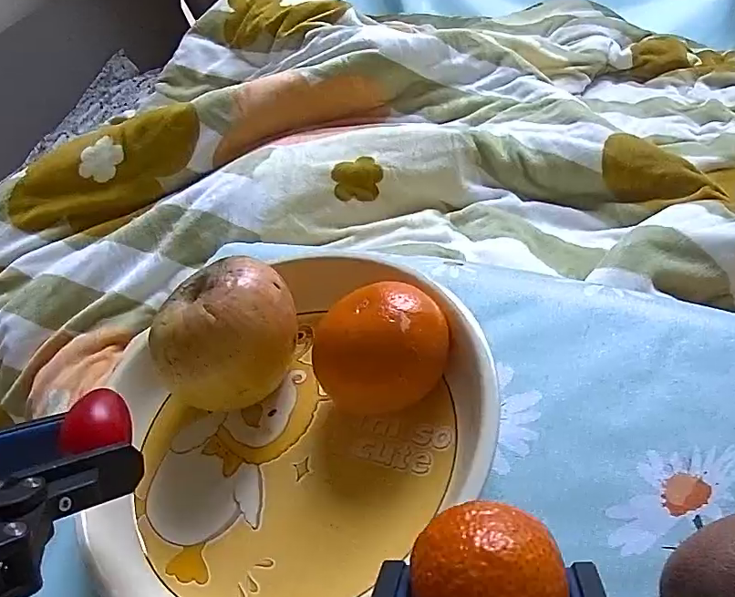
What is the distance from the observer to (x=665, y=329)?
24.9 centimetres

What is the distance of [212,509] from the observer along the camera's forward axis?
234mm

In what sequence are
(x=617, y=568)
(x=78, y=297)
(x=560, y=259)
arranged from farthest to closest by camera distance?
1. (x=78, y=297)
2. (x=560, y=259)
3. (x=617, y=568)

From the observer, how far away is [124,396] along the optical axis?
0.891 ft

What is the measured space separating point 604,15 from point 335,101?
0.637 meters

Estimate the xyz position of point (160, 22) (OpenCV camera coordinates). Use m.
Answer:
(-0.602, -0.795, 1.357)

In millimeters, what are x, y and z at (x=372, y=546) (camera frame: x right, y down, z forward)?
(0, 95, 201)

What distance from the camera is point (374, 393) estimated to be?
22.1cm

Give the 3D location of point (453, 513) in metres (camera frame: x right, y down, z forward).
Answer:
(0.017, 0.042, 0.104)

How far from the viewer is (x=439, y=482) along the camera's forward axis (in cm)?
21.3

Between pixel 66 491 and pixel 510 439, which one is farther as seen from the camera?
pixel 510 439

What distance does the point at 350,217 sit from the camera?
2.260 feet

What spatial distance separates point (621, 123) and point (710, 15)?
695 millimetres

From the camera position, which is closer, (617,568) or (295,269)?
(617,568)

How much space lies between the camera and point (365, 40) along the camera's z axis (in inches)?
31.62

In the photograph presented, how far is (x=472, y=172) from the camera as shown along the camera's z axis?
2.185 ft

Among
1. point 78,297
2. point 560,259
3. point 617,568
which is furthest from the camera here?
point 78,297

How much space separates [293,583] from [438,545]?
12.9 centimetres

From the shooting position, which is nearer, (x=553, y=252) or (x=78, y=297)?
(x=553, y=252)

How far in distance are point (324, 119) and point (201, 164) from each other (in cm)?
19.2

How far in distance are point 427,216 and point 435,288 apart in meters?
0.413

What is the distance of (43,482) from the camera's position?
14.4cm

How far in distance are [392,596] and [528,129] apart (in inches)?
27.16
